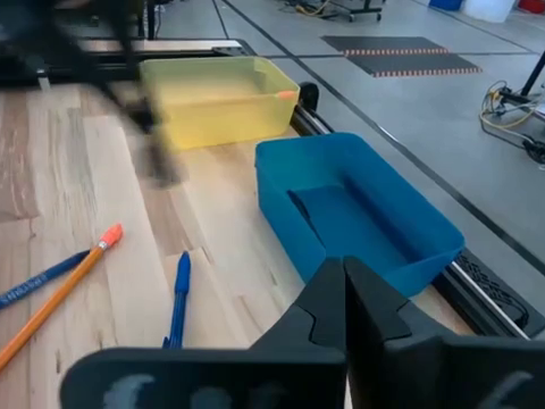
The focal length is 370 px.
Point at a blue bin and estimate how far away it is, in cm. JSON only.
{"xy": [343, 209], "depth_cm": 41.2}
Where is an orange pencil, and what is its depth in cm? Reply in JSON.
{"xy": [114, 233], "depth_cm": 32.8}
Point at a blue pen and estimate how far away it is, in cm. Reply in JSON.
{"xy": [15, 294], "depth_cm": 27.3}
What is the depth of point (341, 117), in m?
2.460
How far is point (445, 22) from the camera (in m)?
5.052
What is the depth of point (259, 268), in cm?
33.4
